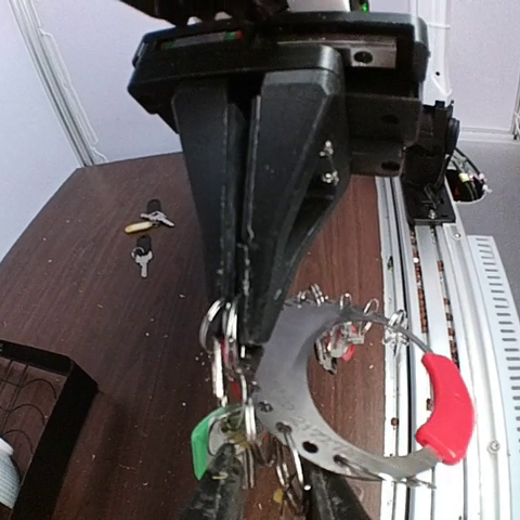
As the camera sees it, are both 'the gripper isn't left of the red grip near column 446, row 433' and 'the red grip near column 446, row 433 isn't right of the gripper' true? no
Suppose you trimmed away the left half of the picture. Would most of the red grip near column 446, row 433 remain? yes
